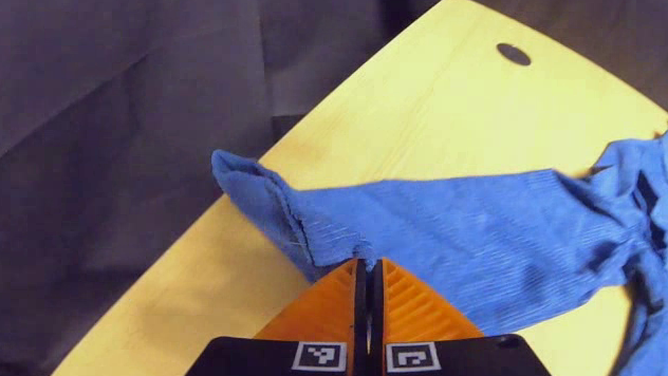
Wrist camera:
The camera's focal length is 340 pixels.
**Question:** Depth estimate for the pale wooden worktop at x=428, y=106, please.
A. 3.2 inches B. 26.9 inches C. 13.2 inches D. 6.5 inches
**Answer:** C

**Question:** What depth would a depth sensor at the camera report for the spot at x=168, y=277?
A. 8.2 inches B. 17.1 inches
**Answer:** A

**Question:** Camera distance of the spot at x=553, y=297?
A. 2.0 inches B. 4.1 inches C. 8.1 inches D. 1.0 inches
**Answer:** C

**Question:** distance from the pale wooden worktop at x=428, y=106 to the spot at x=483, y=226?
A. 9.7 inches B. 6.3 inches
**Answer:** B

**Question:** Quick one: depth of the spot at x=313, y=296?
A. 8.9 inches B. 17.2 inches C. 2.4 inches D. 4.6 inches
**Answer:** D

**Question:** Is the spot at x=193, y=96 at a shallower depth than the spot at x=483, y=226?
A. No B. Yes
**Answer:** A

